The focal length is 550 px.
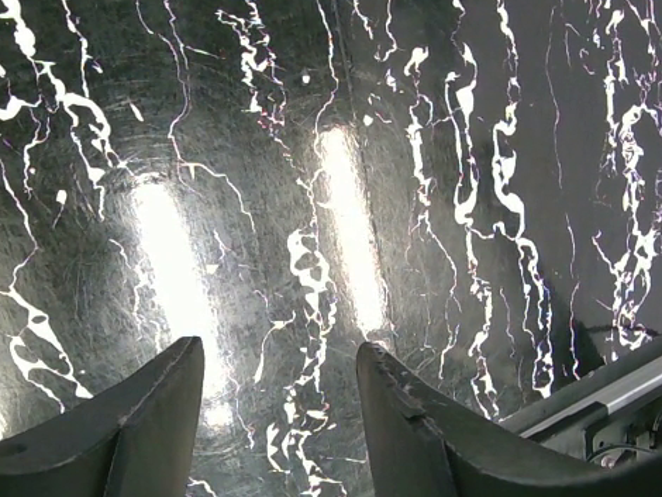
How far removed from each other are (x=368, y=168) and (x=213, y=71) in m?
0.115

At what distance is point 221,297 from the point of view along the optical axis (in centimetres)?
32.4

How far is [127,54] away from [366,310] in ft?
0.703

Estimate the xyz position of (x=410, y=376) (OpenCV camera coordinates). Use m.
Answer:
(0.016, 0.025, 0.109)

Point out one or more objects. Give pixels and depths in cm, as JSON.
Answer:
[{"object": "black marbled table", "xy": [257, 148], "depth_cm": 32.3}]

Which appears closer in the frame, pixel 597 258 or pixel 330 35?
pixel 330 35

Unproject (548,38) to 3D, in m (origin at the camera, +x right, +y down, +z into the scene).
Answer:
(0.157, -0.152, 0.420)

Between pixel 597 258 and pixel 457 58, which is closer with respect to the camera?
pixel 457 58

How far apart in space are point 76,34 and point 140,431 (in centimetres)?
25.2

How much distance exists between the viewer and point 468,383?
428mm

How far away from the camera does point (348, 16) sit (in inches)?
13.44

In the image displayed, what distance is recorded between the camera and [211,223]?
31.6 cm

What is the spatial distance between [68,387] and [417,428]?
262 millimetres

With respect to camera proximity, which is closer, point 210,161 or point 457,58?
point 210,161

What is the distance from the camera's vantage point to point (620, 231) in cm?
48.9

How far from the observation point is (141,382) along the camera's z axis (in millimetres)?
102

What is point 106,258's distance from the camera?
289 millimetres

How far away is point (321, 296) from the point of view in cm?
35.7
